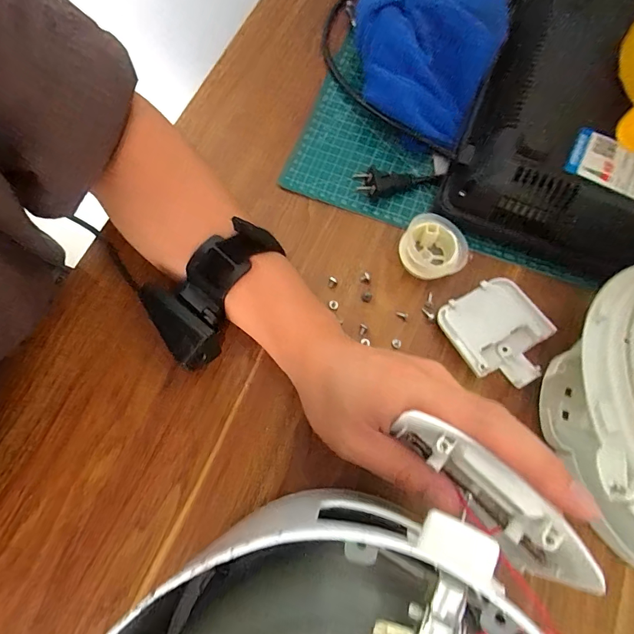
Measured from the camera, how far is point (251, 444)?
28.4 centimetres

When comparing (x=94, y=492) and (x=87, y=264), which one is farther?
(x=87, y=264)

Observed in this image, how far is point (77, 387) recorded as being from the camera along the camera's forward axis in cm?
30.1

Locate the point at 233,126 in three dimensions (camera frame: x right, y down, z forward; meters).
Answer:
(-0.080, -0.183, 0.381)

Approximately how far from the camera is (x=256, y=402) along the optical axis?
0.971ft

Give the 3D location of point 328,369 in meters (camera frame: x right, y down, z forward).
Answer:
(0.007, 0.030, 0.228)

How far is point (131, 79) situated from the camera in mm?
267

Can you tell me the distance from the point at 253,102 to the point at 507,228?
26.7cm

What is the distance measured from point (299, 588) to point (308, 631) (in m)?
0.018

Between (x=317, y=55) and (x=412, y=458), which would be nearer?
(x=412, y=458)

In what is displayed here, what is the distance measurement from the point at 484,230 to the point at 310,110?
0.201 meters

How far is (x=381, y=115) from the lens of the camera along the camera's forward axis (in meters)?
0.362

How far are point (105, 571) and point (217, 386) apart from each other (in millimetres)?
138

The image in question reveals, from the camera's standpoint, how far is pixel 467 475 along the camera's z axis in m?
0.195

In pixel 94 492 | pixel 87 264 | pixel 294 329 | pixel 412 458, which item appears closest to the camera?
pixel 412 458

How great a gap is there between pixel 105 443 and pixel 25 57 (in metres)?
0.242

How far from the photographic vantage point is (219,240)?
26.9cm

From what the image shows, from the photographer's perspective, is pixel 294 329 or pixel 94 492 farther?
pixel 94 492

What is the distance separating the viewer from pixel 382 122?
362 mm

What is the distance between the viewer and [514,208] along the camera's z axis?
31.5cm

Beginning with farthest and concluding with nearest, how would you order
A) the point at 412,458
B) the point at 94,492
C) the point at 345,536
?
the point at 94,492 > the point at 412,458 > the point at 345,536

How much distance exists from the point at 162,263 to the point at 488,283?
253mm

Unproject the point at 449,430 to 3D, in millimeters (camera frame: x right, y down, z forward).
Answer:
(59, 51, 178)
